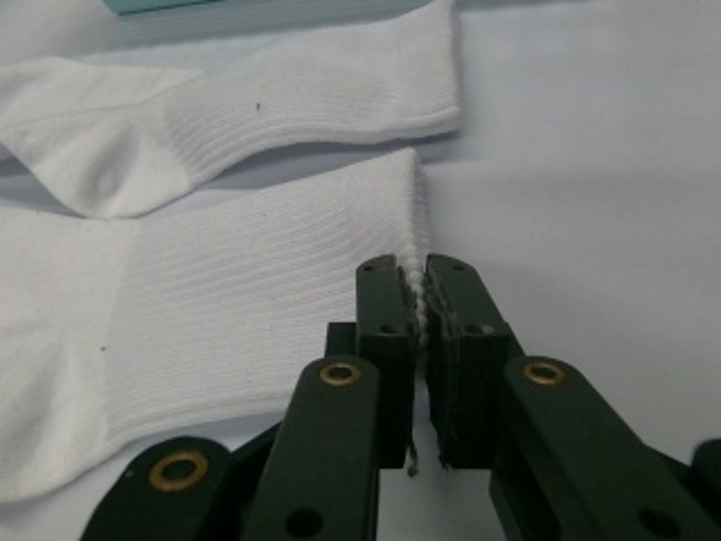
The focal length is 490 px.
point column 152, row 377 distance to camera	4.8 inches.
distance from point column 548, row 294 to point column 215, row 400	3.2 inches.
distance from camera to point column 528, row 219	5.1 inches.
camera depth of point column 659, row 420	3.8 inches.
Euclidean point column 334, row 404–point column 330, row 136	4.6 inches.
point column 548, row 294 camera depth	4.6 inches.
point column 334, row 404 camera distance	2.4 inches.
